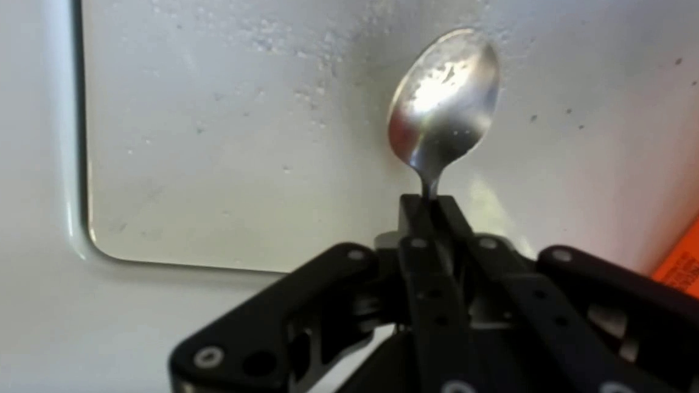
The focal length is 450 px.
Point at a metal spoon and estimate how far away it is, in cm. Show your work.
Location: (443, 104)
Endpoints: (402, 160), (490, 45)
Apparent size = sqrt((490 - 402)^2 + (160 - 45)^2) = 145 px
Actual size ≈ 4.7 cm
Depth = focal length * actual size / apparent size = 450 * 4.7 / 145 = 14.6 cm
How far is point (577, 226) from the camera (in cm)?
20.7
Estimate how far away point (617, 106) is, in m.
0.175
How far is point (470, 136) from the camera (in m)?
0.155
